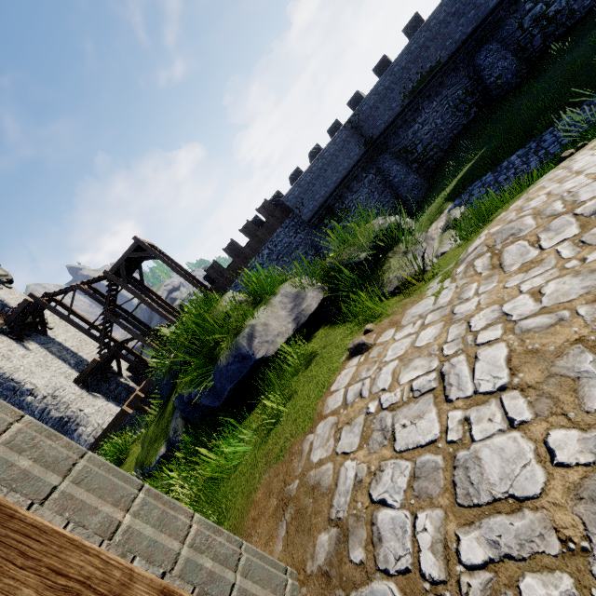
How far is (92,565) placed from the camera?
125 centimetres

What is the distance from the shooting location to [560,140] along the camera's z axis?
10.3 metres

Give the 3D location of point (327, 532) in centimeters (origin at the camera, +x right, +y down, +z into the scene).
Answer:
(19, 152, 193)

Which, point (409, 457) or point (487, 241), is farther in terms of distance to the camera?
point (487, 241)

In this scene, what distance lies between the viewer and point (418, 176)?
23.5 m

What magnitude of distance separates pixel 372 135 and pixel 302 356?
23.6 m

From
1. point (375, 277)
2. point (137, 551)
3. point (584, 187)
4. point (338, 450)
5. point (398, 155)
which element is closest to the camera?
point (137, 551)

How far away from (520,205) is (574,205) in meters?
1.16

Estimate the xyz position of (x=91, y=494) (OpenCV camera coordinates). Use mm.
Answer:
(-1046, 999, 1511)

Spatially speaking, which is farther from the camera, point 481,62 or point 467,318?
point 481,62

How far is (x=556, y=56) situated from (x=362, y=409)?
951 inches

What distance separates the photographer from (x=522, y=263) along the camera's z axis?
8.61 ft

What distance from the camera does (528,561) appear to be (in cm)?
111

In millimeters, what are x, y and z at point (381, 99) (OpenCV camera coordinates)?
(6044, -14418, 21609)

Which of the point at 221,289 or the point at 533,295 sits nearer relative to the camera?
the point at 533,295

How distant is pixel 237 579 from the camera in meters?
1.67

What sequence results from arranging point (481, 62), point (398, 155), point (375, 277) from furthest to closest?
point (398, 155)
point (481, 62)
point (375, 277)

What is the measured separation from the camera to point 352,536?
69.6 inches

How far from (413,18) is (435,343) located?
95.9 feet

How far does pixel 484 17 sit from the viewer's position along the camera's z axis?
17719 millimetres

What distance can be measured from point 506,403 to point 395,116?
25.4 metres

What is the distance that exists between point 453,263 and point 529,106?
16.4m

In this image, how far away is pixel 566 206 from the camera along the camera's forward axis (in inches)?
107
